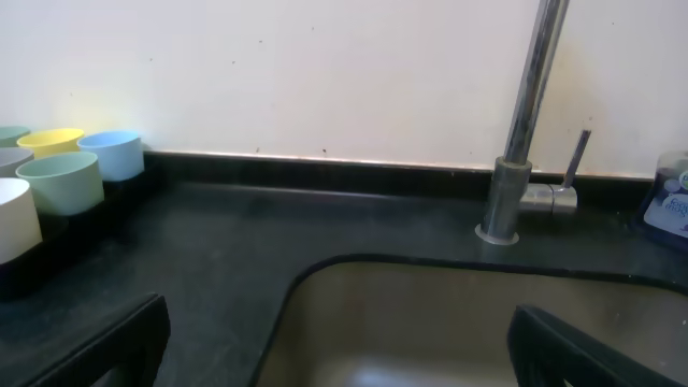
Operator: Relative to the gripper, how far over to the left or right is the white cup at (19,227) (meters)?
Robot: Best guess: 0.307 m left.
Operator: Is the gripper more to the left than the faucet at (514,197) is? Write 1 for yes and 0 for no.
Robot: 1
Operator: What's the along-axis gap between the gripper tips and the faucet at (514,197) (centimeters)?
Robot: 26.2 cm along the approach axis.
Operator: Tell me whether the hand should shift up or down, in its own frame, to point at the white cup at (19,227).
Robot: It's down in the gripper's frame.
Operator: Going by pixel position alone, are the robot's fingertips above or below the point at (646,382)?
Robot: In the photo, the robot's fingertips are above the point at (646,382).
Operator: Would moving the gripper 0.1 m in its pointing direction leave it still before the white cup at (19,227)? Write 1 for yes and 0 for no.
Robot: 1
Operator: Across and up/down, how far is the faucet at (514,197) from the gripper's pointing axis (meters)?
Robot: Shift 0.180 m right and 0.105 m down.
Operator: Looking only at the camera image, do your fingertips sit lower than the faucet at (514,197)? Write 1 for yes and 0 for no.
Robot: 1.
